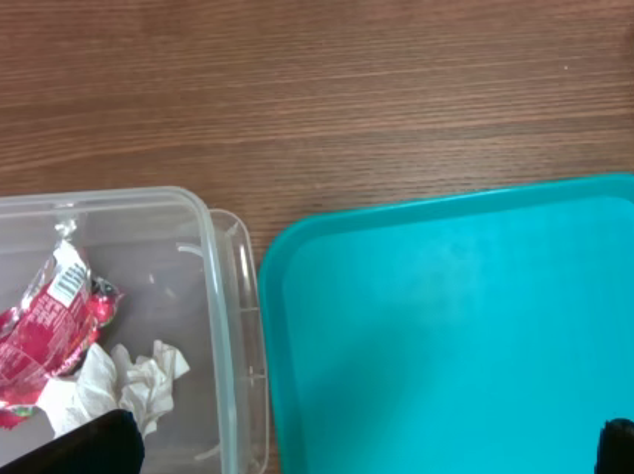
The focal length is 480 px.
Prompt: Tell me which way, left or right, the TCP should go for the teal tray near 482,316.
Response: right

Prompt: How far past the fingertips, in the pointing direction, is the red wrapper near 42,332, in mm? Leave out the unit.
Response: 178

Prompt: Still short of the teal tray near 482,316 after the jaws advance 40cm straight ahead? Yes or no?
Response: No

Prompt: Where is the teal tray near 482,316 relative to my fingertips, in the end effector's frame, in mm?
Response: 80 right; 111 down; 222 forward

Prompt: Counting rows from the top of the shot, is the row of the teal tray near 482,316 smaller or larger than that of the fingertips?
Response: Smaller

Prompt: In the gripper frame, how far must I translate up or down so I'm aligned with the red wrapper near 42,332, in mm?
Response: 96 down

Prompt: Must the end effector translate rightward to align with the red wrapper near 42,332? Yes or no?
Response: No

